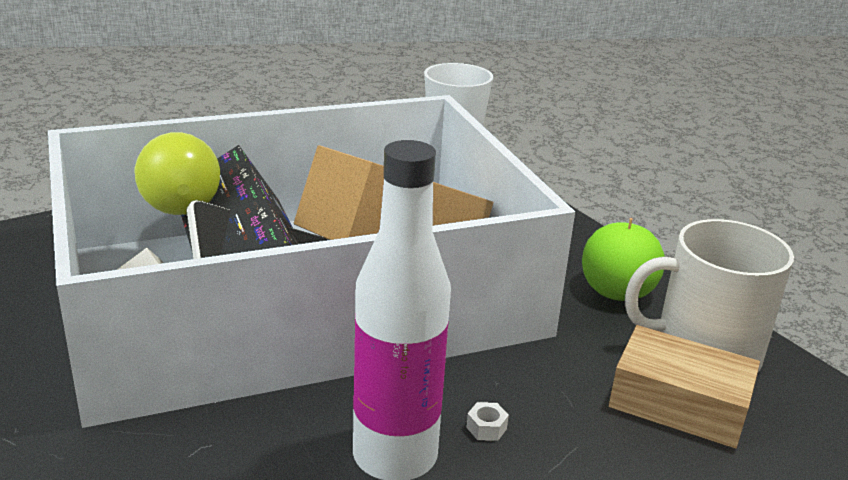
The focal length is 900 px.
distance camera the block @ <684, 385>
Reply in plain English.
Approximately 655mm.
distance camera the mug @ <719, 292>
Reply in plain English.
Approximately 686mm.
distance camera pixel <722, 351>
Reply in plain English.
Approximately 695mm.
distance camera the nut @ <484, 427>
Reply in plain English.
Approximately 643mm.
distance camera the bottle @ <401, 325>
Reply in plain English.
Approximately 546mm.
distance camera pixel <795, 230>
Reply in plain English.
Approximately 2661mm.
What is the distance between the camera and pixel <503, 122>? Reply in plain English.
Pixel <503, 122> sits about 3272mm away.
